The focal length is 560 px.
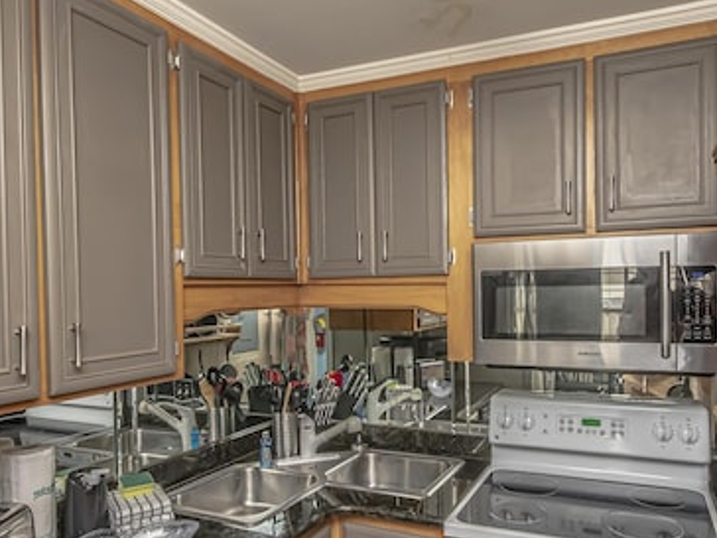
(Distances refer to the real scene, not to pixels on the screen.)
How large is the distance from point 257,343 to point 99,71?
121 cm

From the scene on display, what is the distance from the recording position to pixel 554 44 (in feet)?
6.31

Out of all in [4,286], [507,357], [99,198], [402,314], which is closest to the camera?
[4,286]

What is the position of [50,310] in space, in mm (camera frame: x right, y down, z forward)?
(-722, 102, 1388)

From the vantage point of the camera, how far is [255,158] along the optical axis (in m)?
2.12

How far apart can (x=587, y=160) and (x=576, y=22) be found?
1.49 feet

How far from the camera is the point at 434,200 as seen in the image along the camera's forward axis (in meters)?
2.09

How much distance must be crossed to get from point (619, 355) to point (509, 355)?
14.1 inches

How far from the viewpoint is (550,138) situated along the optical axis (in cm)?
191

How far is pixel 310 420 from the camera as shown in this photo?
229 centimetres

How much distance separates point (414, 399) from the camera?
2.38 m

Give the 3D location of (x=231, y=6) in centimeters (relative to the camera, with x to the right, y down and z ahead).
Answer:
(-39, -81, 184)

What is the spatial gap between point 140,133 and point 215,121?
0.34m

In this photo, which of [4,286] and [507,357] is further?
[507,357]

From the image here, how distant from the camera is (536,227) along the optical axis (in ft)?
6.28

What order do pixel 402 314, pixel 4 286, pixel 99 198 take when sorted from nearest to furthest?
pixel 4 286 → pixel 99 198 → pixel 402 314

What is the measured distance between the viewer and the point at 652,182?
5.73 ft

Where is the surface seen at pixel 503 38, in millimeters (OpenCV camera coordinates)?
(514, -804, 1986)

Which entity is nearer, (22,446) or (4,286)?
(4,286)

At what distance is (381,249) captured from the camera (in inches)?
86.0

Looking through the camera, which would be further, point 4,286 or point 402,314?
point 402,314

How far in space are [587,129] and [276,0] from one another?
1.07 metres

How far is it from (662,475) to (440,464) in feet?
2.67
